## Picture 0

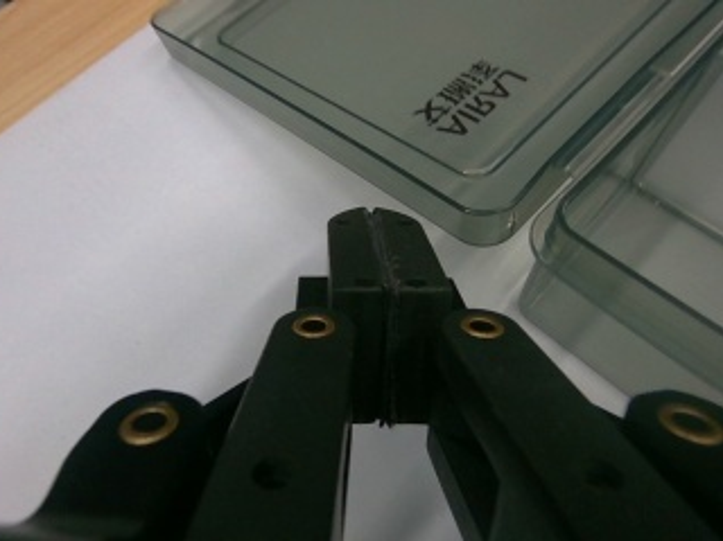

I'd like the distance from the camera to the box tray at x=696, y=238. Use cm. 12.1cm
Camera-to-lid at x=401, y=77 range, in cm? 13.9cm
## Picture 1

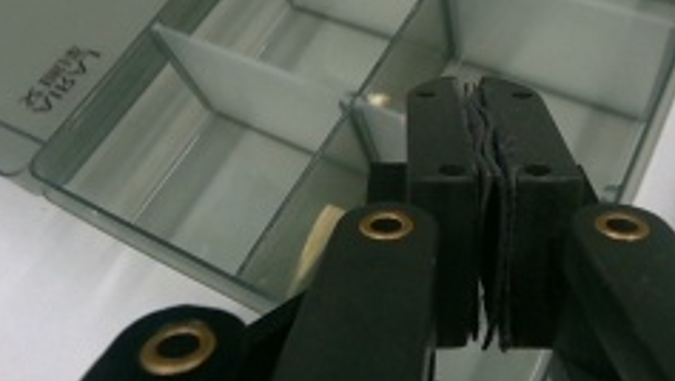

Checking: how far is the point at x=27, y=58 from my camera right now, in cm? 23.8cm
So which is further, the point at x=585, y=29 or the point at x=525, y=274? The point at x=585, y=29
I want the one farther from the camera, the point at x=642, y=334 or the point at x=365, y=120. The point at x=365, y=120
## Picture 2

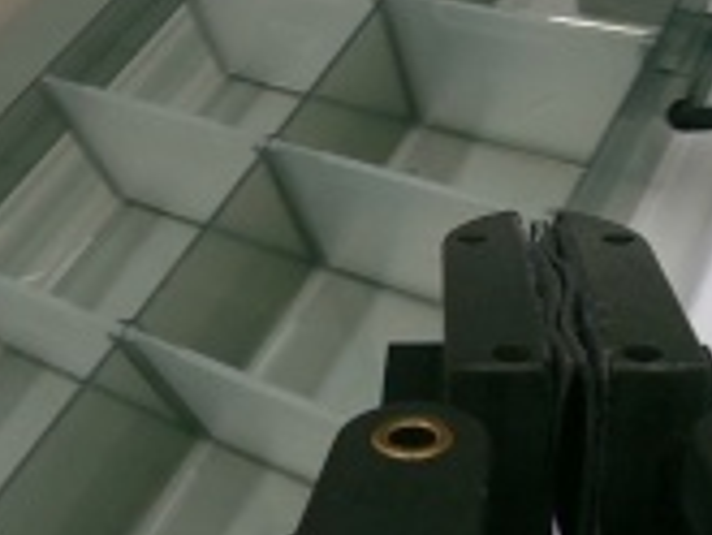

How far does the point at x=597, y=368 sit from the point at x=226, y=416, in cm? 11.1cm
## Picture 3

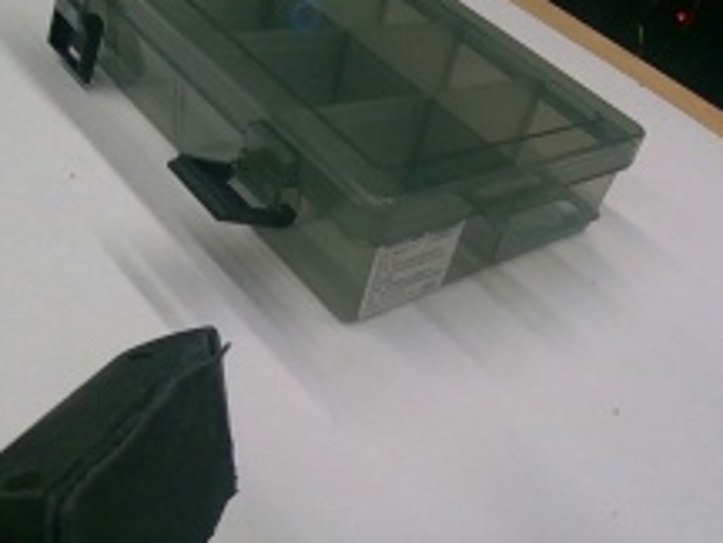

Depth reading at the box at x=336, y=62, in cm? 27.7cm
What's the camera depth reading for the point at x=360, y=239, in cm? 19.3cm
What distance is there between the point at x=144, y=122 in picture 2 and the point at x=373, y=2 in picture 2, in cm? 5.7cm
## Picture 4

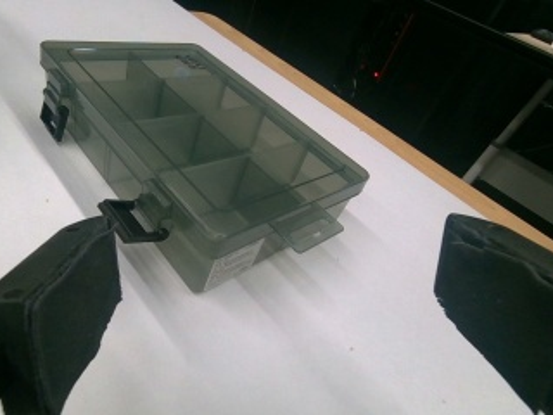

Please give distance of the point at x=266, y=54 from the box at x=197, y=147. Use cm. 38.9cm
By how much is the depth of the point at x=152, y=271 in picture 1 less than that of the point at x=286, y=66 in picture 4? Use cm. 38.5cm
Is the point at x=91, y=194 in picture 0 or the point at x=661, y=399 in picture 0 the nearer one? The point at x=661, y=399 in picture 0
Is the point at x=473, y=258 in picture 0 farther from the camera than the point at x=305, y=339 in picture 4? No
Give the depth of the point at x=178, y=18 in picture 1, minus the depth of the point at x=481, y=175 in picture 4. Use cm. -141.2cm
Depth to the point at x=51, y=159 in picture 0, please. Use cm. 15.0cm
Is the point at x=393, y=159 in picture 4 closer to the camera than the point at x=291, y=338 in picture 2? No
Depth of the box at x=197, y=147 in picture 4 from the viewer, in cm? 25.5cm
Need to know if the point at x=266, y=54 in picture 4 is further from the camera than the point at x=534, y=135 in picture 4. No
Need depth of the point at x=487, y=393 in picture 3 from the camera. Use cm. 20.8cm
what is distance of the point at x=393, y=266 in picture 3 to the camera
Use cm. 20.9cm
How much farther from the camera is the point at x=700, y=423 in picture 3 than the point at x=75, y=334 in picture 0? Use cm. 9.3cm
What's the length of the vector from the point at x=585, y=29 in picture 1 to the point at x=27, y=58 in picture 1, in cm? 19.5cm
